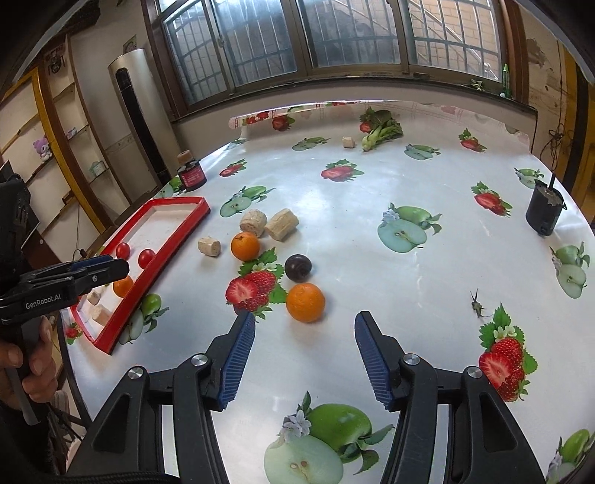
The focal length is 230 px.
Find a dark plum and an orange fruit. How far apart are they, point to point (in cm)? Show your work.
Dark plum: pixel (298, 266), depth ≈ 22.4 cm
Orange fruit: pixel (304, 303), depth ≈ 18.5 cm
Gap in the image plane ≈ 2.9 cm
Depth gap = 22.4 - 18.5 = 3.9 cm
Distance = √(gap in the image plane² + depth gap²) = √(2.9² + 3.9²) = 4.9 cm
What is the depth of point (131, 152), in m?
1.595
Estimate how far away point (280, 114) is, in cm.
52.5
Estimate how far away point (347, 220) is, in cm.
28.6
